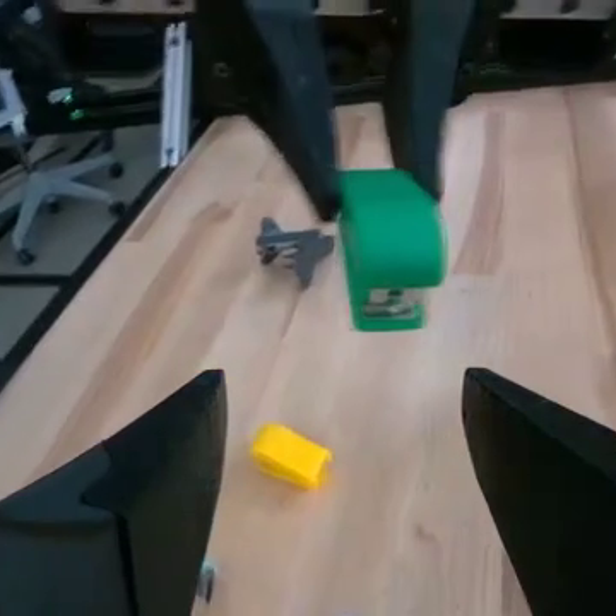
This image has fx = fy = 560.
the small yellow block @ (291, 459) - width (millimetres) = 22
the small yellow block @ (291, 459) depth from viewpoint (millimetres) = 267
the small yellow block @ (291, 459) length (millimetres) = 37
